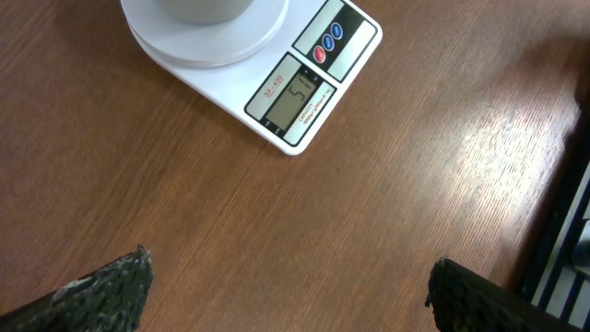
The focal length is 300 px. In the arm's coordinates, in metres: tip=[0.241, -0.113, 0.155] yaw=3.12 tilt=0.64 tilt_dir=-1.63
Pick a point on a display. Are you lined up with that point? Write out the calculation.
Display: at (298, 92)
Where the gripper would land if it went straight down: (288, 239)
Error right in the picture ≈ 0.007 m
Error up in the picture ≈ 0.127 m
Picture right, in the arm's axes = (cos(yaw), sin(yaw)) = (cos(3.12), sin(3.12)) = (-1.000, 0.022)
Picture up, in the arm's axes = (-sin(yaw), cos(yaw)) = (-0.022, -1.000)
Move = error right × picture right + error up × picture up = 0.007 × (-1.000, 0.022) + 0.127 × (-0.022, -1.000) = (-0.010, -0.127) m
New position = tip + move = (0.241, -0.113) + (-0.010, -0.127) = (0.231, -0.240) m
Length of the move = √((-0.010)² + (-0.127)²) = 0.127 m
Lined up (within 0.02 m)? 0.127 ≥ 0.02, so no
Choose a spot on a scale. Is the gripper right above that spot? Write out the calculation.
Scale: at (273, 63)
Where the gripper would land if it went straight down: (288, 239)
Error right in the picture ≈ -0.014 m
Error up in the picture ≈ 0.153 m
Picture right, in the arm's axes = (cos(yaw), sin(yaw)) = (cos(3.12), sin(3.12)) = (-1.000, 0.022)
Picture up, in the arm's axes = (-sin(yaw), cos(yaw)) = (-0.022, -1.000)
Move = error right × picture right + error up × picture up = -0.014 × (-1.000, 0.022) + 0.153 × (-0.022, -1.000) = (0.011, -0.153) m
New position = tip + move = (0.241, -0.113) + (0.011, -0.153) = (0.252, -0.266) m
Length of the move = √(0.011² + (-0.153)²) = 0.153 m
Lined up (within 0.02 m)? 0.153 ≥ 0.02, so no
